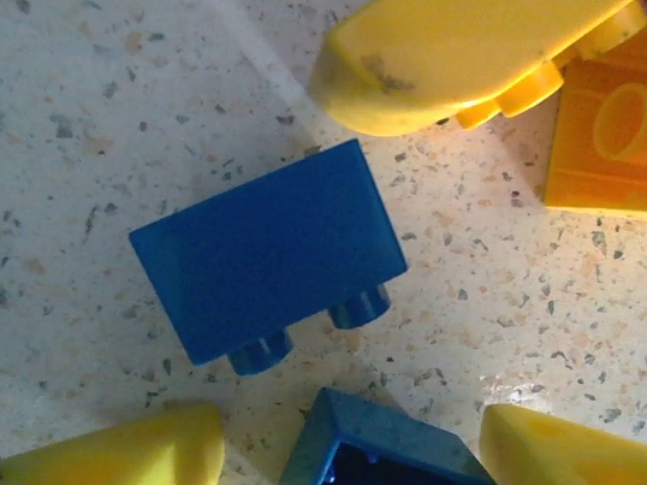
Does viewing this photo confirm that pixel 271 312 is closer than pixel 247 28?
Yes

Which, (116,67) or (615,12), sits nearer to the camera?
(615,12)

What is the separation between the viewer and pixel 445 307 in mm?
97

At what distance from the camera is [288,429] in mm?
95

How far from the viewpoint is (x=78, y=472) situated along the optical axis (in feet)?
0.229

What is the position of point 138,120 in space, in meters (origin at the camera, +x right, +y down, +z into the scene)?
(-0.033, -0.022, 0.086)

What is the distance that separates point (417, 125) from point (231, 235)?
3.8 centimetres

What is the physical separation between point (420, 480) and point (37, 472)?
5.8cm

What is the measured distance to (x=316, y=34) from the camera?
0.088 metres

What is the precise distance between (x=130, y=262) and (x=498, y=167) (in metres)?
0.075

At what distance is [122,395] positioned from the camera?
0.297ft

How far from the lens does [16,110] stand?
84 millimetres

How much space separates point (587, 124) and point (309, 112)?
0.052 m

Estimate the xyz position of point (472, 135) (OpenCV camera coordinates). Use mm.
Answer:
(30, -22, 94)

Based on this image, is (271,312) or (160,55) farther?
(160,55)

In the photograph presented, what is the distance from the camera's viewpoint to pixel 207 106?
8.8cm

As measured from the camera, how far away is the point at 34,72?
8.4 centimetres

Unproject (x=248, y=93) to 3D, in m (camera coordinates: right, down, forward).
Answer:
(-0.014, -0.028, 0.088)

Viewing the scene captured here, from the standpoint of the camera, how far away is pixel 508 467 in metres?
0.077
